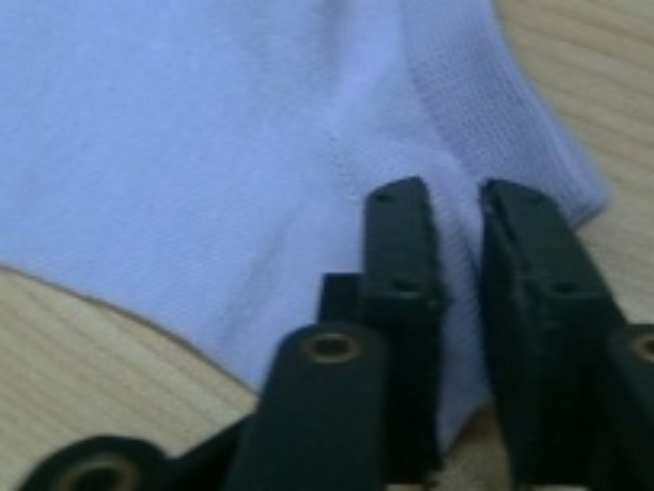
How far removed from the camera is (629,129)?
11.6cm

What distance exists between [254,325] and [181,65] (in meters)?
0.057

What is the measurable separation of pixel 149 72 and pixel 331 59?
36 mm

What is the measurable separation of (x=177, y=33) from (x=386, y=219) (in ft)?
0.243

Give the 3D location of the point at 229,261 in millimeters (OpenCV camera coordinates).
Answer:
(-16, 2, 119)

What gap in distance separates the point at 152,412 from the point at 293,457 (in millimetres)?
63

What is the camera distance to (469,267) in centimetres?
9.3

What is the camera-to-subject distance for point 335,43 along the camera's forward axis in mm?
129

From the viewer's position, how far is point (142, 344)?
118 millimetres

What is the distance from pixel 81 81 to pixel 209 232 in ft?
0.141

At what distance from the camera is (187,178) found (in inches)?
5.00

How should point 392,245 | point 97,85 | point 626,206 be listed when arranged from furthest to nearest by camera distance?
point 97,85 → point 626,206 → point 392,245

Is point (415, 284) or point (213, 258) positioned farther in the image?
point (213, 258)

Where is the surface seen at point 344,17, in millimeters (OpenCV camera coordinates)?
(3, -44, 131)

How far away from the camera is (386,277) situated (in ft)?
0.247

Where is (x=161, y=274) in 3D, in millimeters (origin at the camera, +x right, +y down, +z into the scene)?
(-27, 5, 119)

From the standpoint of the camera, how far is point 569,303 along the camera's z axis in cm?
7.0

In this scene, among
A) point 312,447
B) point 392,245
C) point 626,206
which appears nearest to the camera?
point 312,447

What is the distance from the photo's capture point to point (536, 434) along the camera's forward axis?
0.074m

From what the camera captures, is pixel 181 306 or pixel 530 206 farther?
pixel 181 306

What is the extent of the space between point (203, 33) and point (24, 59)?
36 millimetres

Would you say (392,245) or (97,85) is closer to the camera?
(392,245)

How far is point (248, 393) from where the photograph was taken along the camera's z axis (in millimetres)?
105
